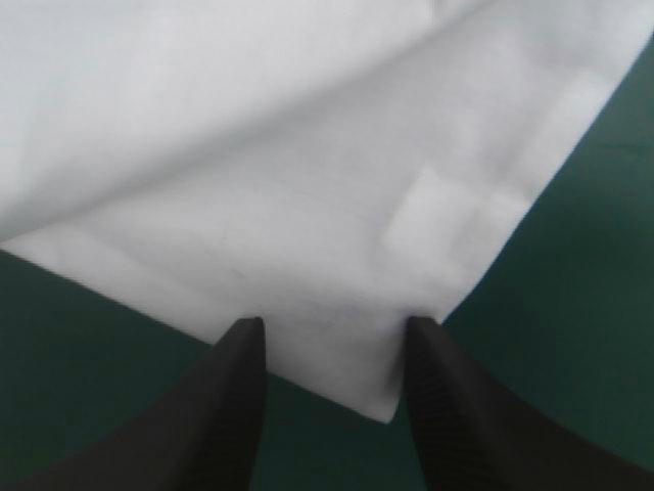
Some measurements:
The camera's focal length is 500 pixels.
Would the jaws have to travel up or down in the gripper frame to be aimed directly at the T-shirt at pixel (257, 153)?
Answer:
Up
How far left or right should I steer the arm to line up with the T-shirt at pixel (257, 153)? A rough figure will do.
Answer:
Left by 2 cm
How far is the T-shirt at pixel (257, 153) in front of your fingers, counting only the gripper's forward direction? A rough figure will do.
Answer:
2 cm
